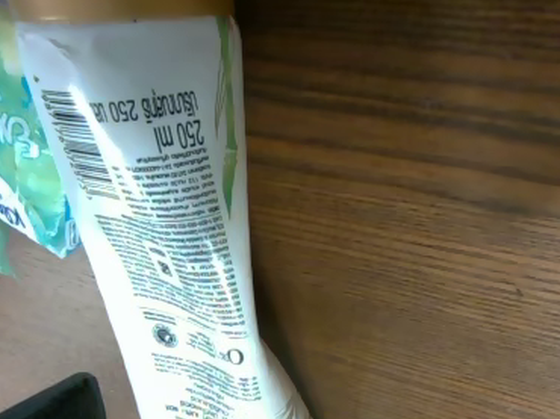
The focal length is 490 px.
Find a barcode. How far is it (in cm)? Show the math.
Pixel: (70, 124)
Edges: (56, 90), (101, 196)
Size in pixels = √((101 − 56)² + (196 − 90)²) = 115 px
Physical size ≈ 2.4 cm
Distance = focal length × physical size / size in pixels = 490 × 2.4 / 115 = 10.2 cm
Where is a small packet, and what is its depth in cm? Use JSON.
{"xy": [0, 161], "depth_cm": 14.5}
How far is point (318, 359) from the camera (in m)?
0.172
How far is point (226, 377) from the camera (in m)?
0.134
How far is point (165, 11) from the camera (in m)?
0.095
